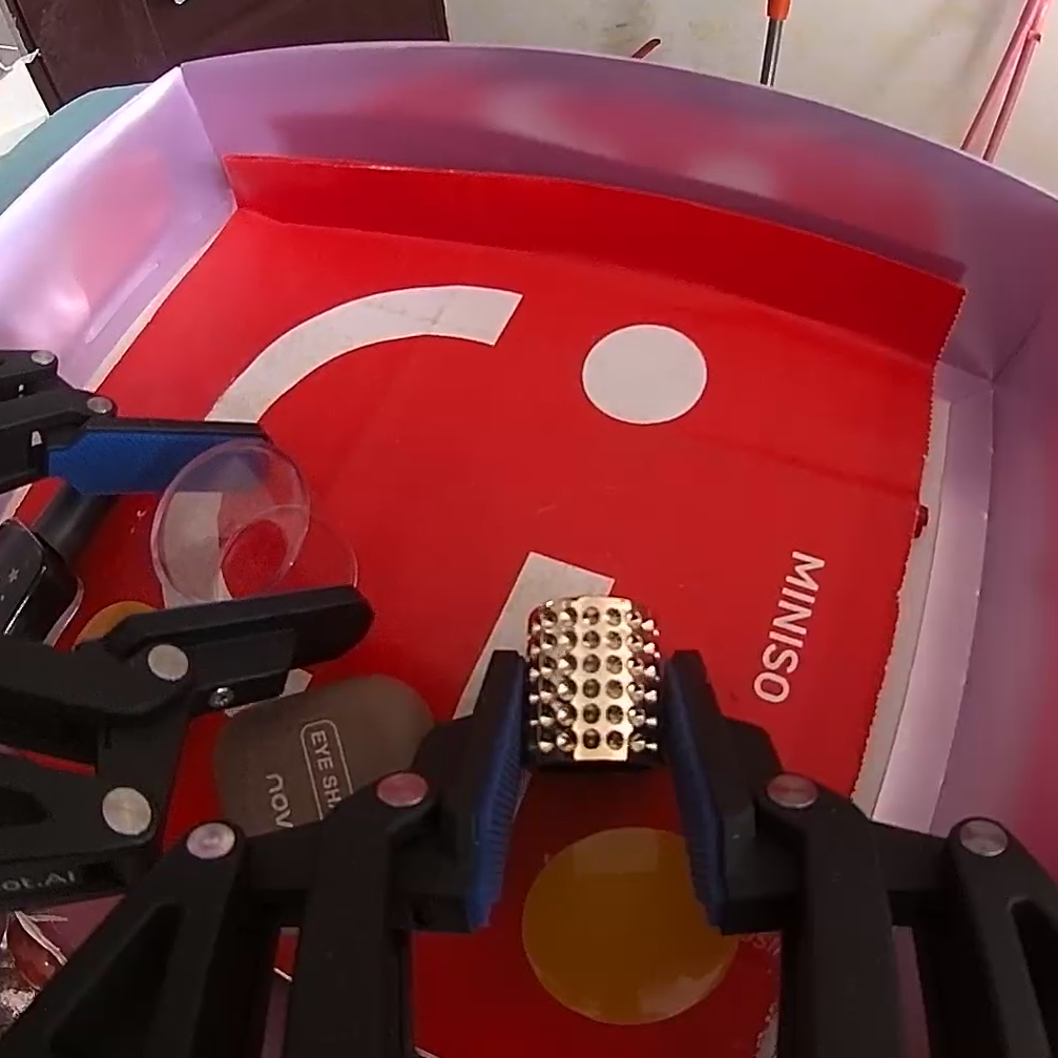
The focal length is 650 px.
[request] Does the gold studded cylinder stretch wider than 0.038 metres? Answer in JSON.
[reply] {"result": false}
